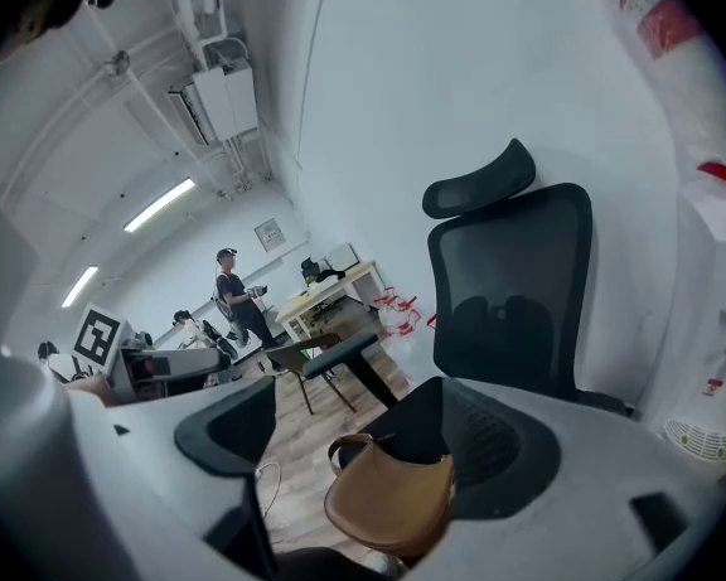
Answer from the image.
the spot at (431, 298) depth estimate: 45.8in.
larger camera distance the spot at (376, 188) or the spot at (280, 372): The spot at (280, 372).
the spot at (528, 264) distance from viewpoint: 15.7in.
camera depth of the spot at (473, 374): 23.0in.
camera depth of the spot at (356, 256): 79.8in.
